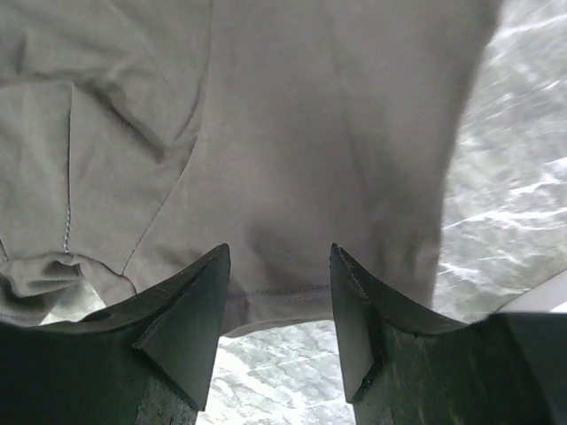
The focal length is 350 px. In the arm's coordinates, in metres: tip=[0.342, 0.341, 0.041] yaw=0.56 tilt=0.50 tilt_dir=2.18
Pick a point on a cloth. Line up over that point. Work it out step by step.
Cloth: pixel (276, 128)
Spot straight below the gripper: (281, 231)
Offset right in the image: about -0.001 m
Offset up in the image: about 0.049 m
Image right, in the arm's axes = (cos(yaw), sin(yaw)) = (cos(0.56), sin(0.56)) = (0.847, 0.531)
Image up, in the arm's axes = (-sin(yaw), cos(yaw)) = (-0.531, 0.847)
Move = offset right * image right + offset up * image up = -0.001 * (0.847, 0.531) + 0.049 * (-0.531, 0.847) = (-0.027, 0.041) m
Target = tip + move = (0.342, 0.341) + (-0.027, 0.041) = (0.315, 0.382) m
Distance to move = sqrt((-0.027)^2 + 0.041^2) = 0.049 m
Lined up before the move (within 0.02 m)? 0.049 >= 0.02, so no
